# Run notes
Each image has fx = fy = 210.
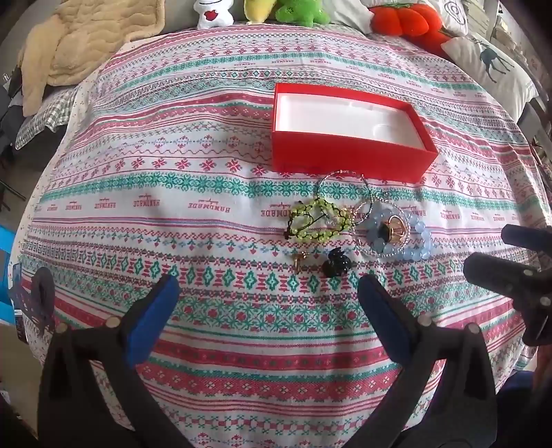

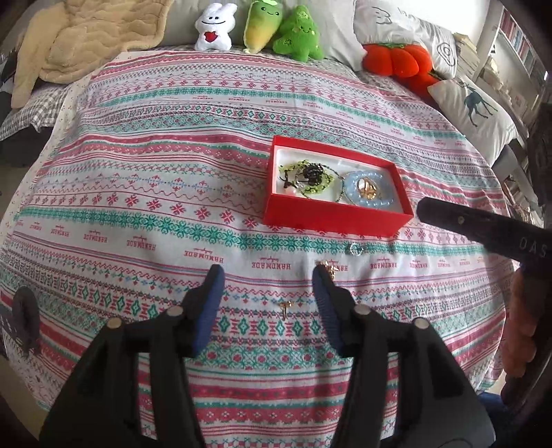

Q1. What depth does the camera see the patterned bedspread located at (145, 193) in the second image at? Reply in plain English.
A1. It's roughly 21.4 centimetres from the lens.

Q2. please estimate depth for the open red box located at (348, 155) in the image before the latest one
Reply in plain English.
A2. It's 18.6 centimetres away.

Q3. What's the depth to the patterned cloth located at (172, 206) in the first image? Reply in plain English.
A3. 19.1 centimetres.

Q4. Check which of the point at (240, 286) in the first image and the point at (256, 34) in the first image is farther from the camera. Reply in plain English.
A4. The point at (256, 34) in the first image.

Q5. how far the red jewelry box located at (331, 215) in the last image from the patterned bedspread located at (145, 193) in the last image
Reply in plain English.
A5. That's roughly 21.0 centimetres.

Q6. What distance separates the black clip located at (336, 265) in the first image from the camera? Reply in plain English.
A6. That's 16.0 centimetres.

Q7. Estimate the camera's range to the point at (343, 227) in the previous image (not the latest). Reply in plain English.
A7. It's about 18.7 centimetres away.

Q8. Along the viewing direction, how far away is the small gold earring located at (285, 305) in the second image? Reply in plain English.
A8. That's 19.6 centimetres.

